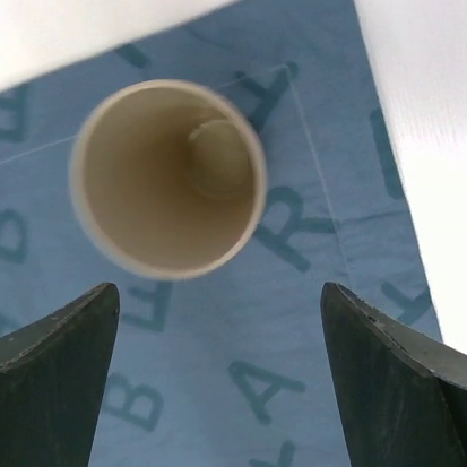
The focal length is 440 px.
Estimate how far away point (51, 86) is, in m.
0.339
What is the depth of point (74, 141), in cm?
34.4
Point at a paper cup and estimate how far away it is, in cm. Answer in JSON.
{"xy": [167, 179], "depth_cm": 28.7}
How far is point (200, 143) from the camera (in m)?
0.322
